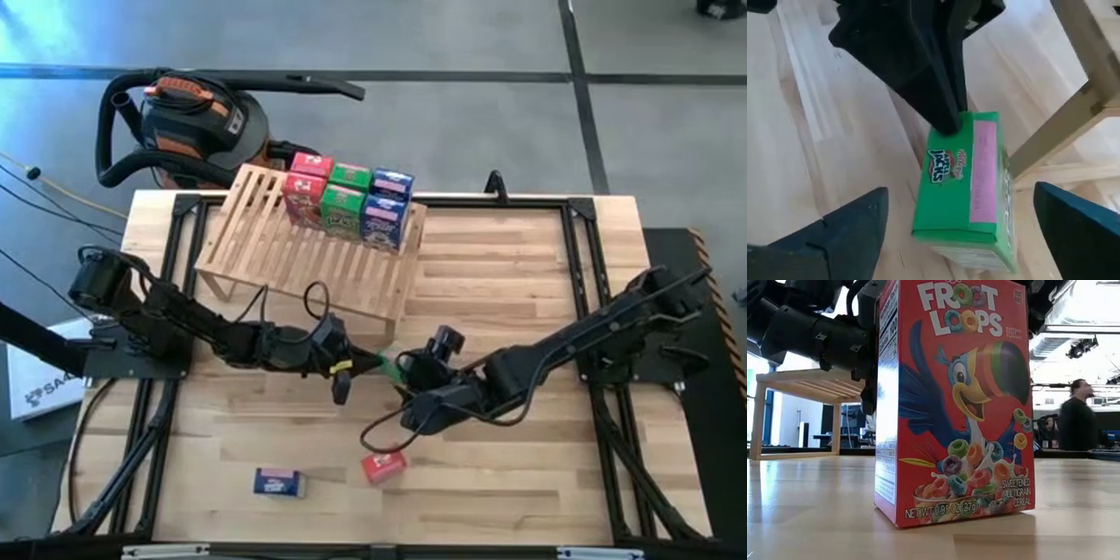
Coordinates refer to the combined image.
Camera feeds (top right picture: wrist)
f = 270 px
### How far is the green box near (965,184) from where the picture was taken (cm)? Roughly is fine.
Around 13 cm.

